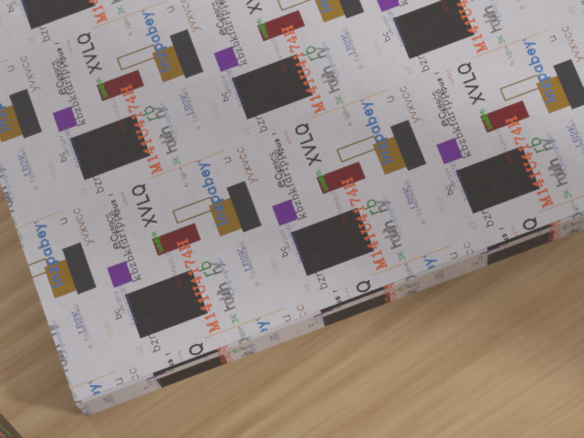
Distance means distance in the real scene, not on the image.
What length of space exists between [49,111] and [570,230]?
18.8 centimetres

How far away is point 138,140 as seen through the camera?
720 millimetres

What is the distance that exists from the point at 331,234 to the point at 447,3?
0.09m

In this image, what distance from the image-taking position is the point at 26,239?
71.3 centimetres

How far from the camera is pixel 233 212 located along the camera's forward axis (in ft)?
2.33

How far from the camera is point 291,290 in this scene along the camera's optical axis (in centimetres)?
70.1

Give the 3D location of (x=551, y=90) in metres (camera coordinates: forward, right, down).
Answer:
(0.713, 0.090, -0.045)

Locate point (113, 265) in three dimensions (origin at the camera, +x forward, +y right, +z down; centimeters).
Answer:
(70.8, -6.2, 1.6)

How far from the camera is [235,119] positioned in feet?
2.36

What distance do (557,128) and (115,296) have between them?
163 millimetres

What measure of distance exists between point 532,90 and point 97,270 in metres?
0.16

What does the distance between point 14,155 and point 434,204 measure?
0.488ft

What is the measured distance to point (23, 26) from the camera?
0.74m

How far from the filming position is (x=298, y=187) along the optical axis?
2.331 feet

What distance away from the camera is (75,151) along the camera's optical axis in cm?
72.1

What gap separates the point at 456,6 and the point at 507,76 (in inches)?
1.24

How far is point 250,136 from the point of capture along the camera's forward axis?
2.353 ft

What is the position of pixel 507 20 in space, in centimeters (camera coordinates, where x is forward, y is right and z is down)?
(72.2, 7.6, -7.0)
